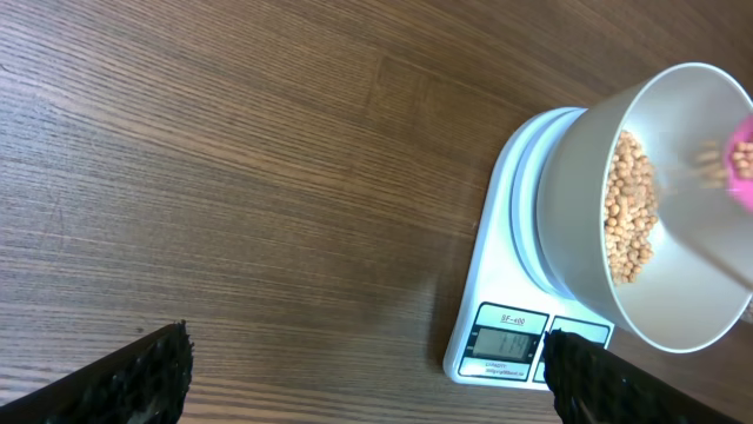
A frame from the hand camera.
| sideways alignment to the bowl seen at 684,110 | 20.7 centimetres right |
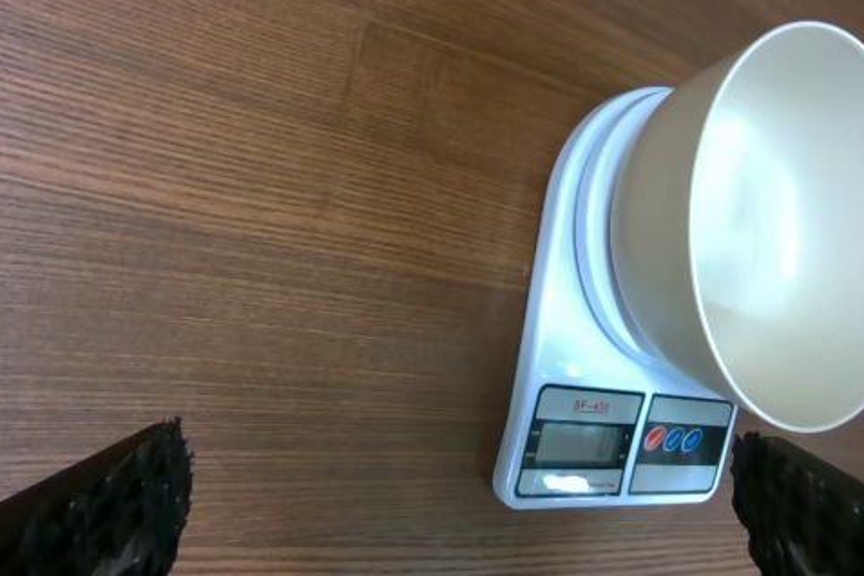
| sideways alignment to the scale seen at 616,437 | 7.2 centimetres right |
